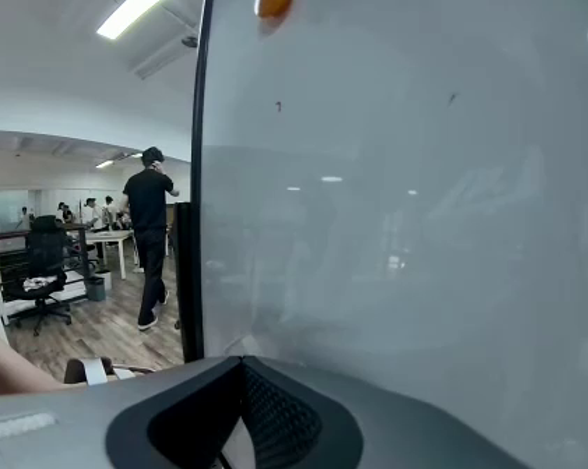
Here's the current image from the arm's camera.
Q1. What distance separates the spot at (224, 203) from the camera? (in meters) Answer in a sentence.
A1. Along the camera's viewing axis, the spot at (224, 203) is 0.14 m out.

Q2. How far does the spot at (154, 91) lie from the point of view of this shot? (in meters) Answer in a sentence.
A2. The camera is separated from the spot at (154, 91) by 2.69 m.

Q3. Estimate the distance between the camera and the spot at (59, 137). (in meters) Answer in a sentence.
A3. The spot at (59, 137) lies at roughly 1.55 m from the camera.

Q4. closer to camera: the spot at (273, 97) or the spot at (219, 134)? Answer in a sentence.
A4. Between the spot at (273, 97) and the spot at (219, 134), the one closer to the camera is the spot at (273, 97).

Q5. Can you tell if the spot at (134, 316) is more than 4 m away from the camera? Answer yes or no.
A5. No.

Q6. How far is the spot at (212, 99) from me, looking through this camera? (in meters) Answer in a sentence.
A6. Measured from the camera, the spot at (212, 99) is 0.15 m away.

